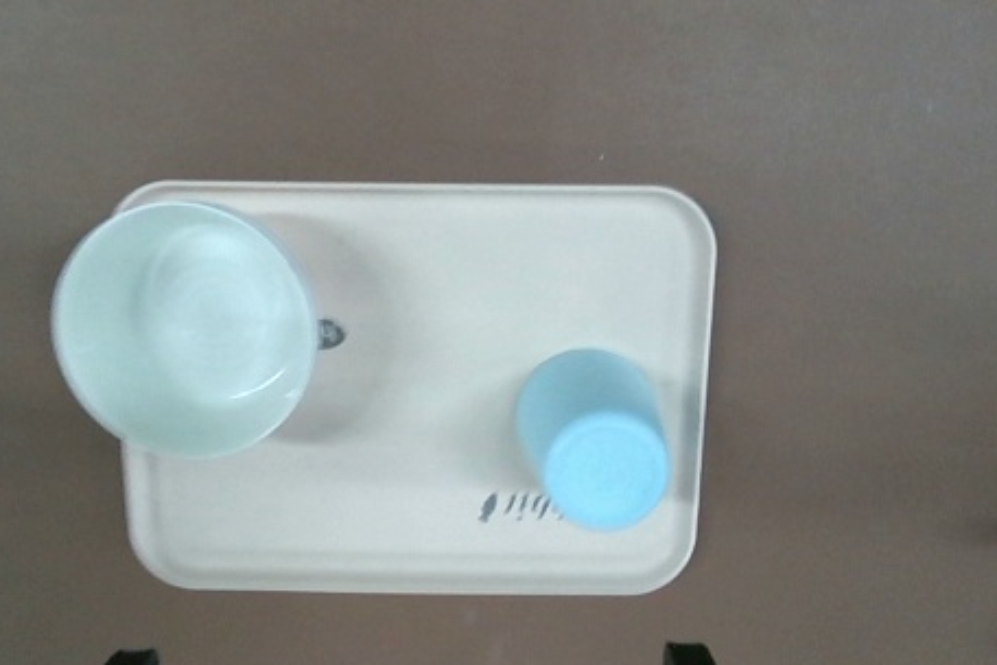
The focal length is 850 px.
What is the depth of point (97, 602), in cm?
47.2
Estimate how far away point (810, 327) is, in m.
0.44
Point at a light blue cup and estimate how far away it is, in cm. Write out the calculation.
Location: (591, 440)
Endpoints: (528, 455), (660, 424)
Size in the image = √((660 - 528)² + (455 - 424)²) = 136 px
Real size ≈ 6.0 cm
Depth = focal length · real size / size in the image = 850 · 6.0 / 136 = 37.5 cm
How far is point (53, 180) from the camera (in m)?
0.42
